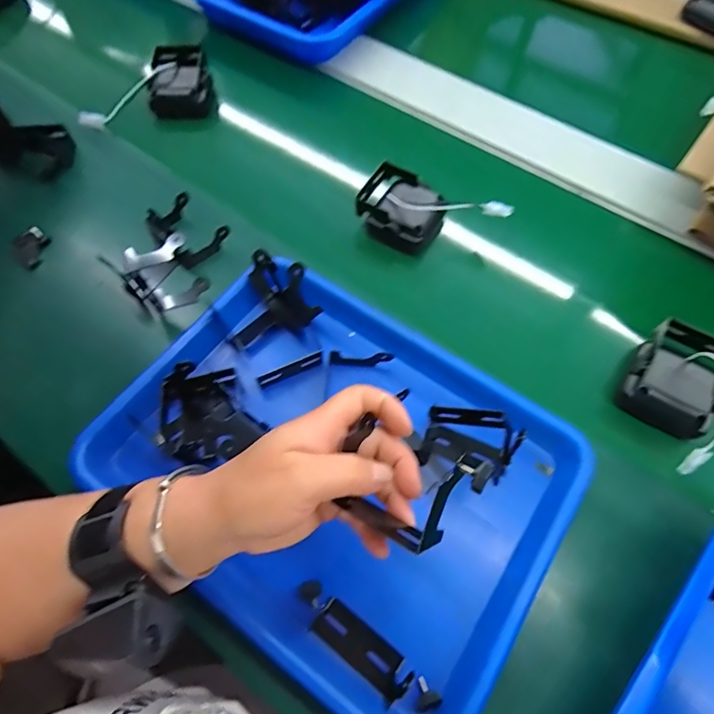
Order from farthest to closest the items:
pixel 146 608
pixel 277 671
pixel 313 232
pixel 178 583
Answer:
pixel 313 232
pixel 277 671
pixel 178 583
pixel 146 608

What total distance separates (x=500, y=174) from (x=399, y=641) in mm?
882

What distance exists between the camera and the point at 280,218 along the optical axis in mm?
730

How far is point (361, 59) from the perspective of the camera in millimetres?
584

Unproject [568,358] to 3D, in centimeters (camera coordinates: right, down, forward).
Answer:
(22.7, 0.2, 49.4)

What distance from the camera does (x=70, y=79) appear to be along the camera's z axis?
844 millimetres

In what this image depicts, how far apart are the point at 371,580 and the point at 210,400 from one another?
0.196m

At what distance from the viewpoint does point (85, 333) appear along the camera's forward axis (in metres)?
0.536

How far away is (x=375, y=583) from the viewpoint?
329mm

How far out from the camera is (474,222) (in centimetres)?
98.4

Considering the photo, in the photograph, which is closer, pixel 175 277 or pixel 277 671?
pixel 277 671

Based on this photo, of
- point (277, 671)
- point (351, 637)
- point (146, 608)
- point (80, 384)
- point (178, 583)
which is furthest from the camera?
point (80, 384)

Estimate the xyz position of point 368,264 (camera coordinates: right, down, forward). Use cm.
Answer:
(1.3, -10.5, 52.0)

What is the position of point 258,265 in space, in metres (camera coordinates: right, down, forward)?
(-0.088, -0.081, 0.409)

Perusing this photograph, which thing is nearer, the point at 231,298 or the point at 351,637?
the point at 351,637

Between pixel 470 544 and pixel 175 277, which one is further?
pixel 175 277

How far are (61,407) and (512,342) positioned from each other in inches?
21.99

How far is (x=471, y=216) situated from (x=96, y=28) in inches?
31.45

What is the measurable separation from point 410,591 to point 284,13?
68.2 cm

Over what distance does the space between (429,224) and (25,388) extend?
0.494 m

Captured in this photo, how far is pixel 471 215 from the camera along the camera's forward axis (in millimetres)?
983

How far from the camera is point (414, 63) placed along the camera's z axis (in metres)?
0.557

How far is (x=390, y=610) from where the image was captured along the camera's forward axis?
0.322 m
